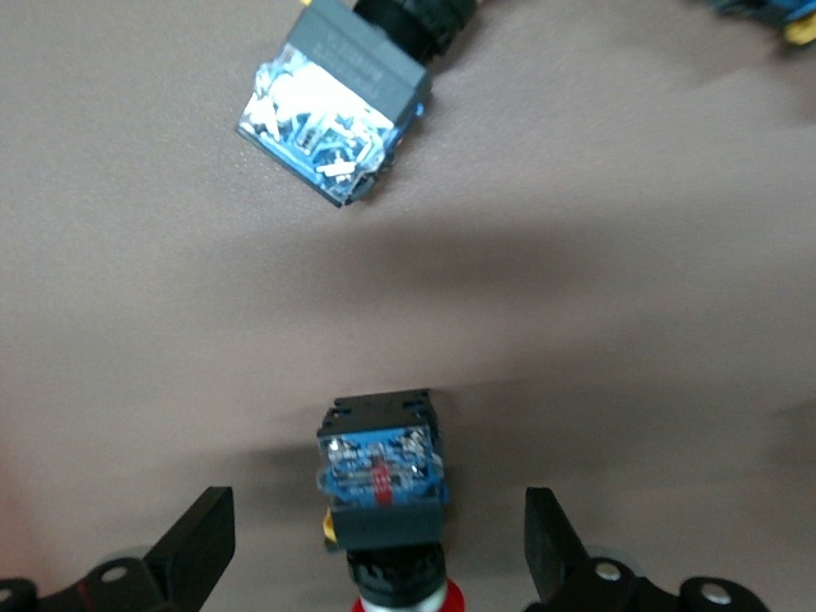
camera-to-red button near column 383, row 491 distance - 15 centimetres
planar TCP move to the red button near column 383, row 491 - Right 0 centimetres, up 1 centimetre
